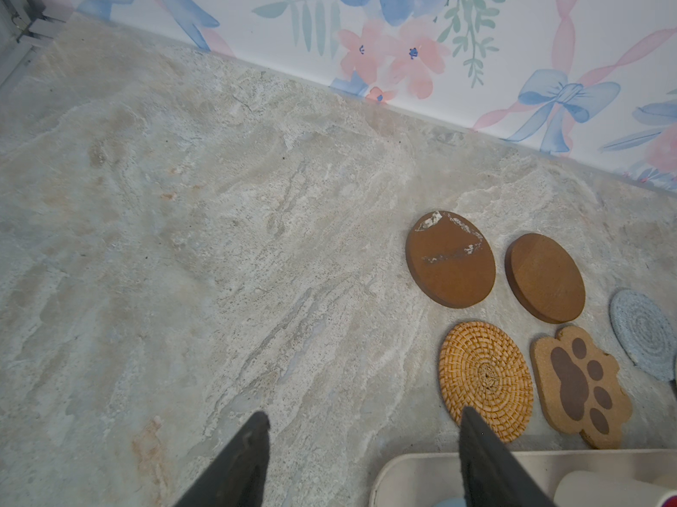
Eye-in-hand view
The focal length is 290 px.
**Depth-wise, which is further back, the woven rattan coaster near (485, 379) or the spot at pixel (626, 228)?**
the spot at pixel (626, 228)

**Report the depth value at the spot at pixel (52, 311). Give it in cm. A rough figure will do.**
roughly 23 cm

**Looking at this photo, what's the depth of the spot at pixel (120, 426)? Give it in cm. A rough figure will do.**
roughly 21 cm

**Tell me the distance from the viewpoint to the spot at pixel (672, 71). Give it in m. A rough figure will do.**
roughly 0.37 m

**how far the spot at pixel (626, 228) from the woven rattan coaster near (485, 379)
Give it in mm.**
roughly 386 mm

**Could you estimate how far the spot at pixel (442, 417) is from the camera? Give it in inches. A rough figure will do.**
roughly 10 in

